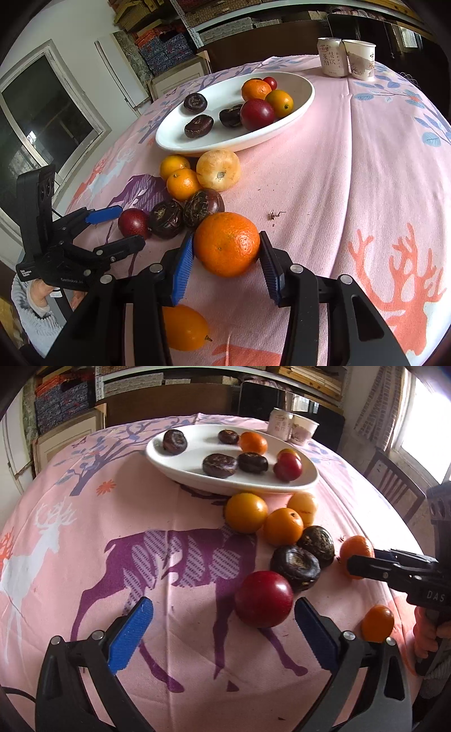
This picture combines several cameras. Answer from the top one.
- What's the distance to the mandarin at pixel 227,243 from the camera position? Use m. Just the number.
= 0.098
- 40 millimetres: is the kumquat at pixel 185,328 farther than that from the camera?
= yes
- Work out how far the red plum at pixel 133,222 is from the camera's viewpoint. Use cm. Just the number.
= 15.7
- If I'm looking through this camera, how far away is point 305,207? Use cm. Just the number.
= 12.9
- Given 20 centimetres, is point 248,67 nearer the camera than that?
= no
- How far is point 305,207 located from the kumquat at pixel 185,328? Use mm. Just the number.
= 124
